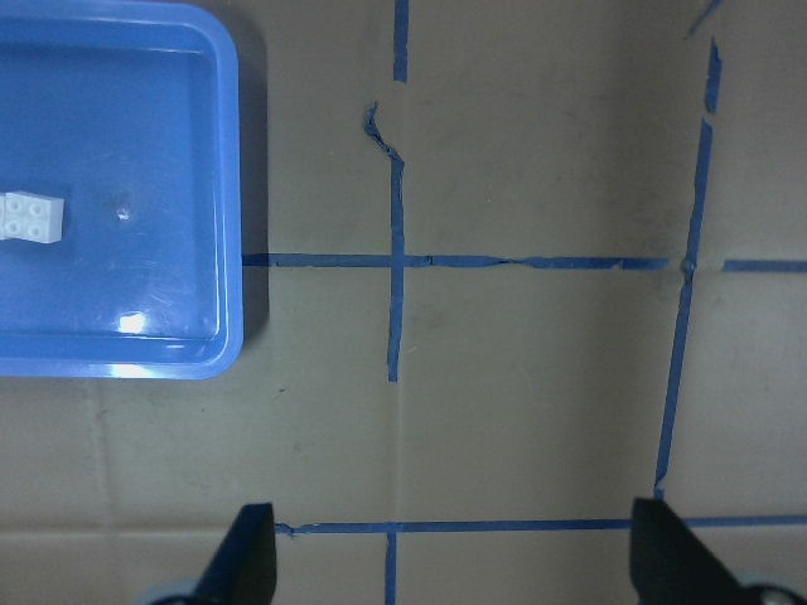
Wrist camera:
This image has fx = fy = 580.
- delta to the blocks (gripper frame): left by 285 mm, up by 95 mm, forward by 274 mm
